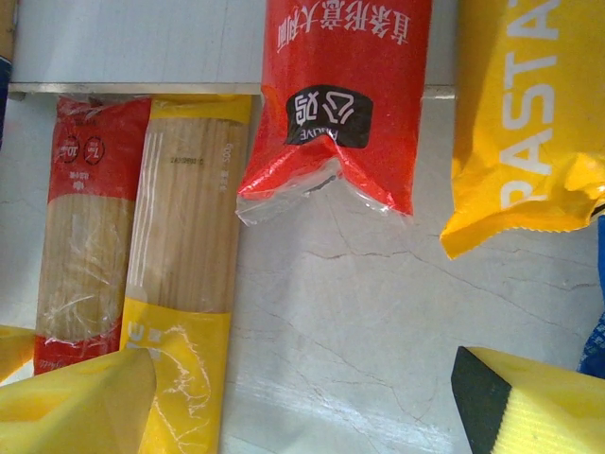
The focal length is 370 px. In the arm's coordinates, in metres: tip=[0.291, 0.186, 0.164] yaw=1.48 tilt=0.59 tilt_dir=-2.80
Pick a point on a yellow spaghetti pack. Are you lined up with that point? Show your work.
Yellow spaghetti pack: pixel (527, 167)
Going straight down, the gripper lands at: (367, 297)
Gap right in the image ≈ 0.066 m
Gap up in the image ≈ 0.055 m
Image right, in the arm's axes = (cos(yaw), sin(yaw)) = (cos(1.48), sin(1.48)) = (0.091, 0.996)
Image up, in the arm's axes = (-sin(yaw), cos(yaw)) = (-0.996, 0.091)
Move = gap right * image right + gap up * image up = 0.066 * (0.091, 0.996) + 0.055 * (-0.996, 0.091) = (-0.049, 0.071) m
Target = tip + move = (0.291, 0.186) + (-0.049, 0.071) = (0.242, 0.257) m
Length of the move = sqrt((-0.049)^2 + 0.071^2) = 0.086 m
Lined up (within 0.02 m)? 0.086 >= 0.02, so no
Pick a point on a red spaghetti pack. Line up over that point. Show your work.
Red spaghetti pack: pixel (343, 70)
Going straight down, the gripper lands at: (367, 297)
Gap right in the image ≈ 0.005 m (measured in the arm's xy plane; from this camera angle, the point appears left of the landing spot)
Gap up in the image ≈ 0.096 m
Image right, in the arm's axes = (cos(yaw), sin(yaw)) = (cos(1.48), sin(1.48)) = (0.091, 0.996)
Image up, in the arm's axes = (-sin(yaw), cos(yaw)) = (-0.996, 0.091)
Move = gap right * image right + gap up * image up = 0.005 * (0.091, 0.996) + 0.096 * (-0.996, 0.091) = (-0.095, 0.014) m
Target = tip + move = (0.291, 0.186) + (-0.095, 0.014) = (0.196, 0.200) m
Length of the move = sqrt((-0.095)^2 + 0.014^2) = 0.096 m
Lined up before the move (within 0.02 m)? 0.096 >= 0.02, so no
